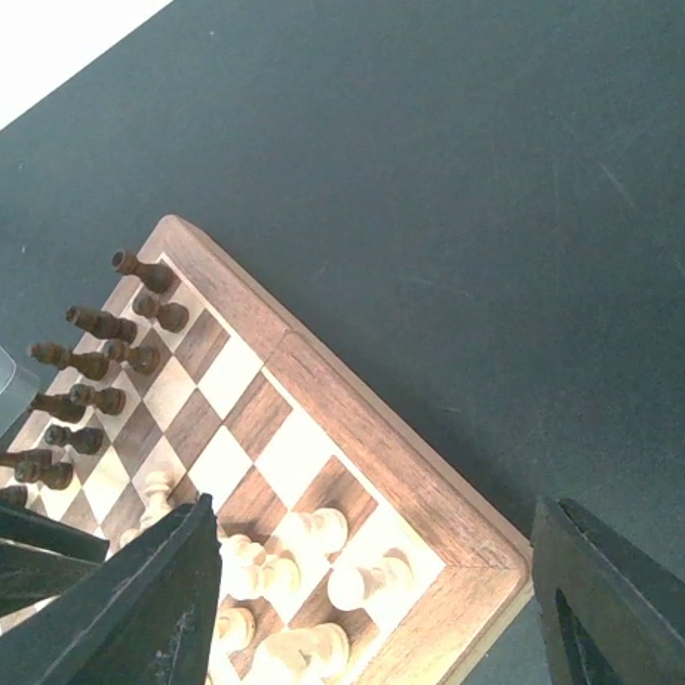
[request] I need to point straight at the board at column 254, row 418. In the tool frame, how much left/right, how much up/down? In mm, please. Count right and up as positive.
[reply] (-53, -79)
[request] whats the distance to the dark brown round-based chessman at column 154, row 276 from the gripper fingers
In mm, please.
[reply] 263
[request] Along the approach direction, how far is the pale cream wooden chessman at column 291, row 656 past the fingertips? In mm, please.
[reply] 48
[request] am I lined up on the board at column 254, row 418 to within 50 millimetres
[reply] No
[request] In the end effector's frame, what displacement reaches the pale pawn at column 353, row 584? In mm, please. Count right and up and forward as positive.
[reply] (-5, -76, 54)
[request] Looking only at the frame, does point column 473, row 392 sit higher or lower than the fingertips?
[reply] Higher
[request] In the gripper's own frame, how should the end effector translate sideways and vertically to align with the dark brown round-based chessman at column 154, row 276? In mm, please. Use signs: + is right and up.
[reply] (-121, -42)
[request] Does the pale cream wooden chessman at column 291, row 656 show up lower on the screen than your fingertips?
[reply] Yes
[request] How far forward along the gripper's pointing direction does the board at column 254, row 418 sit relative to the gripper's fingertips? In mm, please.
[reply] 146
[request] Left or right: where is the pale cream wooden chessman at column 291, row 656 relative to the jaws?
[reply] left
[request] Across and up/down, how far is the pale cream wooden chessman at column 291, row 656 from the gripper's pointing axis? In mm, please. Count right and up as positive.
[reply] (-25, -102)
